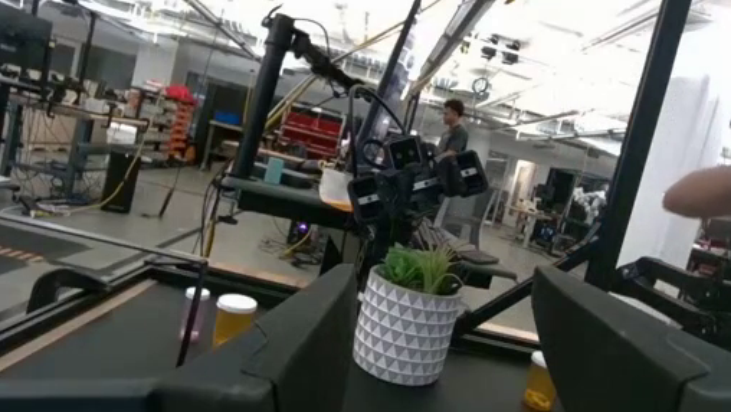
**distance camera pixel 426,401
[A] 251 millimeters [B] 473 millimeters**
B

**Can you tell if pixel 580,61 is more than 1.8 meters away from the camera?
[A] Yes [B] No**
A

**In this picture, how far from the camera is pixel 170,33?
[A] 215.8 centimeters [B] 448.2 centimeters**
B

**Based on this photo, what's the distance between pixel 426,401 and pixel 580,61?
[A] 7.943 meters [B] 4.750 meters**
B

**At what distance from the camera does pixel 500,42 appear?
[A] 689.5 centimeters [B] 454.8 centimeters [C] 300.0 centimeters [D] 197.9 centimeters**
B

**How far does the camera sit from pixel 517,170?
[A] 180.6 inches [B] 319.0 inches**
A

